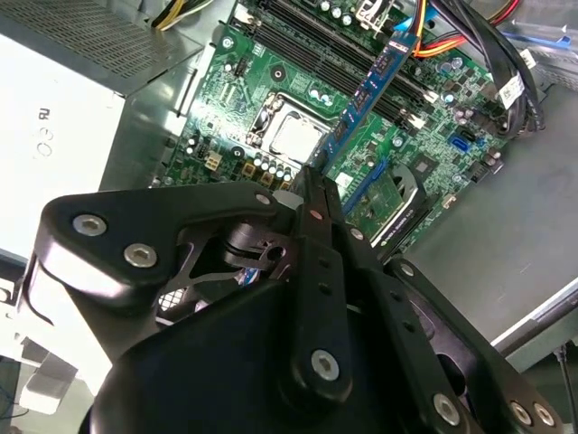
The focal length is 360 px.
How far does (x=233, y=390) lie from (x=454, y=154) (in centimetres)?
30.2

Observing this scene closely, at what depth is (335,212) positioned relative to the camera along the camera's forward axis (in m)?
0.143

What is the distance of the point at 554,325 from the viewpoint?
0.191 meters

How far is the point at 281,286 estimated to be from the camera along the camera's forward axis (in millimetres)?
90

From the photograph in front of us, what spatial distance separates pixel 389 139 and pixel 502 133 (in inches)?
3.30

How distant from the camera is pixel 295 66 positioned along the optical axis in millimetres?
274

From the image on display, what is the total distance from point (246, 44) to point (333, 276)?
23.0 cm

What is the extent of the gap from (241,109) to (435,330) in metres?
0.236

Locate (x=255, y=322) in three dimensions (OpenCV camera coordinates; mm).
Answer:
(-7, 23, 76)

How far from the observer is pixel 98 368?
69mm

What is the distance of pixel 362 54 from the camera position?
26.3cm

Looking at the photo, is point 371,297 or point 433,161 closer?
point 371,297

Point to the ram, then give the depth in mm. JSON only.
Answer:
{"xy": [366, 90], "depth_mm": 167}

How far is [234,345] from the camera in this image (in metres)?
0.069

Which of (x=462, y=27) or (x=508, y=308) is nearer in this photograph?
(x=462, y=27)

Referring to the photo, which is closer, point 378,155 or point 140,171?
point 140,171

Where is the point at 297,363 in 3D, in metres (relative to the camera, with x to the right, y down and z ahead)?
(0.002, 0.026, 0.063)

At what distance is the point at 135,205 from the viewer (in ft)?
0.281
